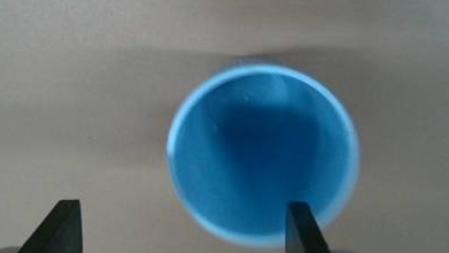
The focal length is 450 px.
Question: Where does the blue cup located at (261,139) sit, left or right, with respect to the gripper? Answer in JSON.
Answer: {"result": "right"}

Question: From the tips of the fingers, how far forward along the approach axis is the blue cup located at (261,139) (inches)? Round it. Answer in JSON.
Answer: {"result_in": 4}

